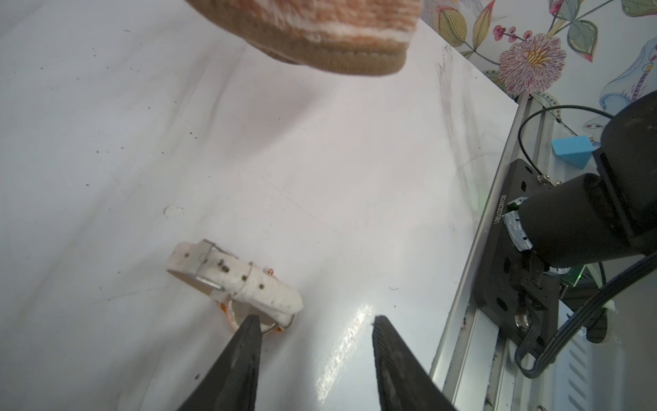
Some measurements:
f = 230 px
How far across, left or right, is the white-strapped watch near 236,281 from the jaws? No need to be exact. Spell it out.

left by three centimetres

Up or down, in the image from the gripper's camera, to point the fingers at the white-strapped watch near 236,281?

up

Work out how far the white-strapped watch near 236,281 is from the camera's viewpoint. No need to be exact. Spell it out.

eight centimetres

